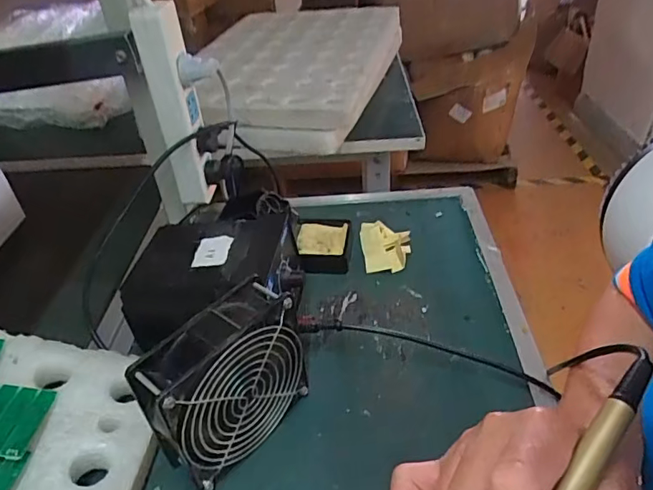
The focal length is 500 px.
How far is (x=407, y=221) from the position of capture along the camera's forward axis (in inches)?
24.84

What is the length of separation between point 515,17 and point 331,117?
2.051m

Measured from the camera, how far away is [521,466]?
19.8 cm

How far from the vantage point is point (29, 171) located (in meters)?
0.816

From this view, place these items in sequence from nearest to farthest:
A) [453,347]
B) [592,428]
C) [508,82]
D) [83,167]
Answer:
1. [592,428]
2. [453,347]
3. [83,167]
4. [508,82]

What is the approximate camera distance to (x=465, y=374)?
0.446 meters

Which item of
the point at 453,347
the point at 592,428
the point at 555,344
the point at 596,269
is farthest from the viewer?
the point at 596,269

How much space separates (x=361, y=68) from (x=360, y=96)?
0.286ft

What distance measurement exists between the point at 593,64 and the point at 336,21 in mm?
1890

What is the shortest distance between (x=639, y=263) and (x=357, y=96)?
53.0cm

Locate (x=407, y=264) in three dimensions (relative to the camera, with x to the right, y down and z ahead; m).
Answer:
(0.090, 0.022, 0.557)

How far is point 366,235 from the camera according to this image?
0.586 metres

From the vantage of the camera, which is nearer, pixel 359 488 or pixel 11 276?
pixel 359 488

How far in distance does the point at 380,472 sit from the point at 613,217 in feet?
1.531

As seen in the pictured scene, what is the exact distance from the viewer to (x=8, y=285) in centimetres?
87.5

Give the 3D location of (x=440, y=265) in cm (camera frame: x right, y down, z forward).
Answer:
(12.7, 2.3, 56.0)

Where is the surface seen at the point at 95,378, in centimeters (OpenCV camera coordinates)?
(-19.0, 11.0, 41.4)

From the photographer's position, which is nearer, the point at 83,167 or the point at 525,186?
the point at 83,167

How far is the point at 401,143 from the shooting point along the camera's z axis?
82.0 centimetres

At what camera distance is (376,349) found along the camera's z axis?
0.470 metres

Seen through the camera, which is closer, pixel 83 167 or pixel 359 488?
pixel 359 488

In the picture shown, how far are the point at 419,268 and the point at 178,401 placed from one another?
0.320 meters

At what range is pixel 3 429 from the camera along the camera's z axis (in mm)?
355
